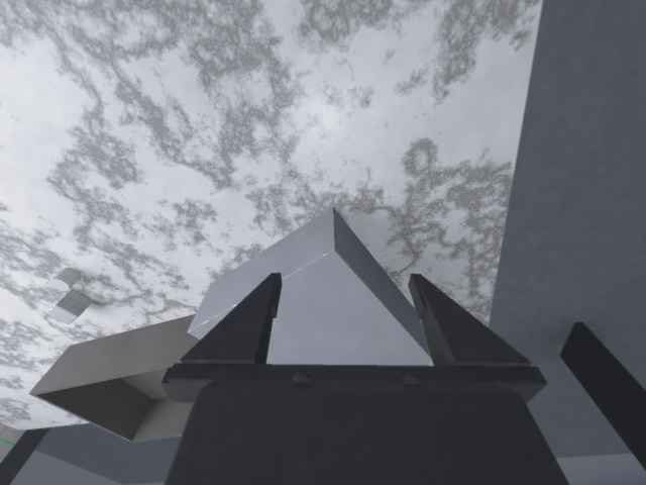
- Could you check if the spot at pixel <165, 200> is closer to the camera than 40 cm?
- yes
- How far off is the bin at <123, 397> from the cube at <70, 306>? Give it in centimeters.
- about 20.7 cm
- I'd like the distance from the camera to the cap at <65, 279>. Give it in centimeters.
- about 26.9 cm
